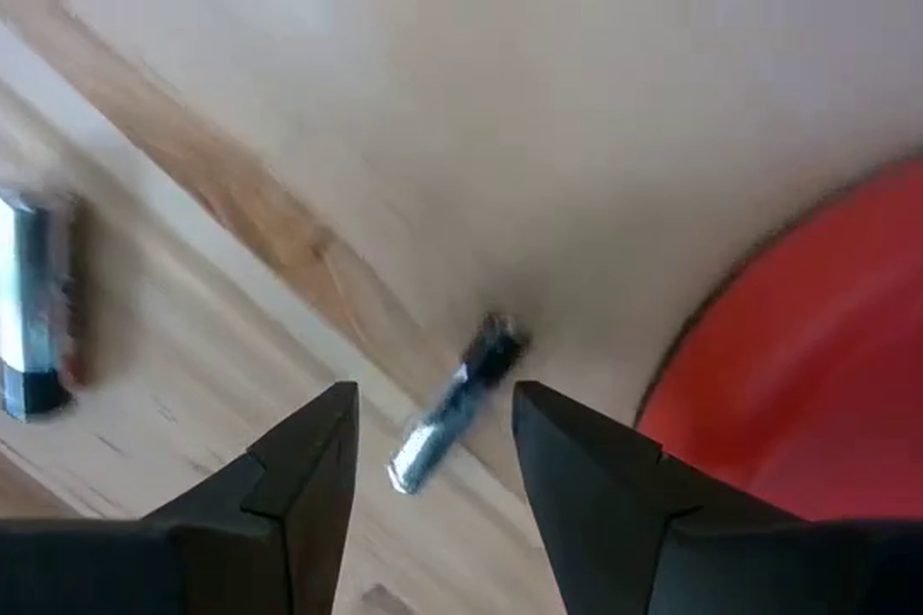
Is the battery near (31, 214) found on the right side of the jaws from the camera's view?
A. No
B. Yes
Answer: A. No
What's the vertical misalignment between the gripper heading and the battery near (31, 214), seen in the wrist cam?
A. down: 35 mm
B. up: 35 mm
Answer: B. up: 35 mm
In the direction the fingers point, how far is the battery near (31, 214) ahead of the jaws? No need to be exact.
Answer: 22 mm.
